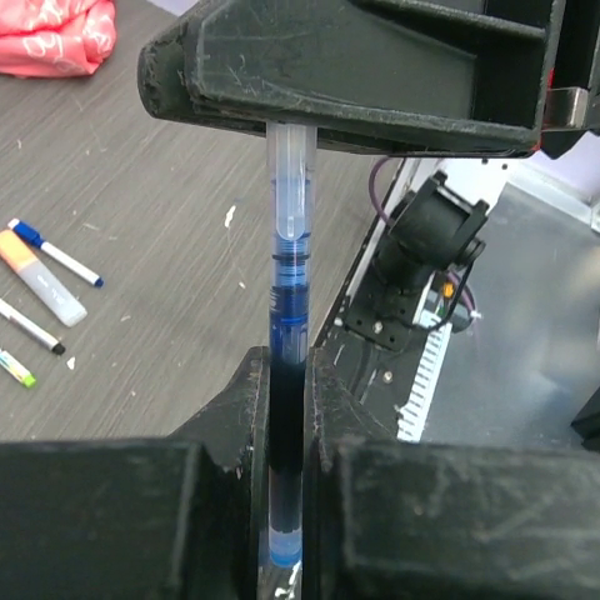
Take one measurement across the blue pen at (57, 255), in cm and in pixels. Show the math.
Physical size ≈ 10.9 cm
Opposite edges: (11, 221), (100, 286)
Apparent size = sqrt((100 - 11)^2 + (286 - 221)^2) = 110 px
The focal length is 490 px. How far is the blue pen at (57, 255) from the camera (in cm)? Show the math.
Depth = focal length * physical size / apparent size = 490 * 10.9 / 110 = 48.6 cm
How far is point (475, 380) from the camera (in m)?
0.539
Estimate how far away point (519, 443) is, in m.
0.514
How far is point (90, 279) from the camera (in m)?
0.479
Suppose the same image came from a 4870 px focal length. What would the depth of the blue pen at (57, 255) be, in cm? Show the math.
Depth = focal length * physical size / apparent size = 4870 * 10.9 / 110 = 482.6 cm
